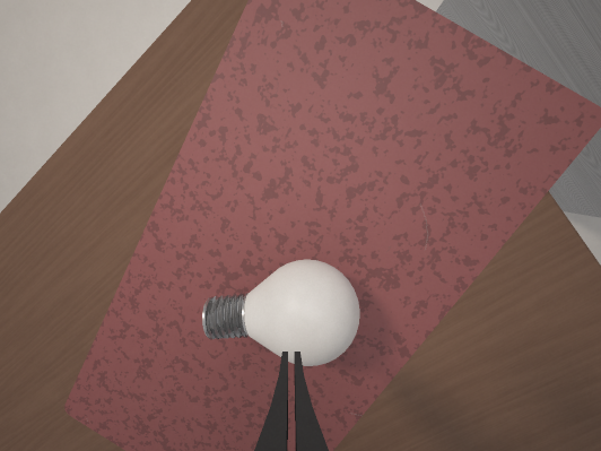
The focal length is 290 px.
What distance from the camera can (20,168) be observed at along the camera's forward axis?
987 millimetres

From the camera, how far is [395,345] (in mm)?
198

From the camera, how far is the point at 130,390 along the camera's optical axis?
22.4 centimetres

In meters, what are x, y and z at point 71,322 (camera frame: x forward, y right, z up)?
(0.217, -0.184, -0.078)

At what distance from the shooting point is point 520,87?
165 millimetres

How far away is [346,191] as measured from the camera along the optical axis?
182 mm

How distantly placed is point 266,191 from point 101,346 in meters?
0.184

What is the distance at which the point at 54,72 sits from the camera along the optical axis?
3.003 feet

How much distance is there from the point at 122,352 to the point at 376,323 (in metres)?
0.196

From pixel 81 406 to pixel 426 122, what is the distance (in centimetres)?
34.1

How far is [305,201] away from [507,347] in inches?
6.30

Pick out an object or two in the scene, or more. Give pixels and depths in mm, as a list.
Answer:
- bulb (290, 313): 140 mm

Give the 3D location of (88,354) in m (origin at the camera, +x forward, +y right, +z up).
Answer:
(0.221, -0.173, -0.104)

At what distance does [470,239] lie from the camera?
0.595 feet

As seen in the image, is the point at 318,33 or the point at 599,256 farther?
the point at 599,256

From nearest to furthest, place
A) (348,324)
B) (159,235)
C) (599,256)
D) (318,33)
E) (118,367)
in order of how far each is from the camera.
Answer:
1. (348,324)
2. (318,33)
3. (159,235)
4. (118,367)
5. (599,256)

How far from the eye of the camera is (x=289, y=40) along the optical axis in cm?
16.9

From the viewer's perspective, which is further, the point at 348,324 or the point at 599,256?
the point at 599,256
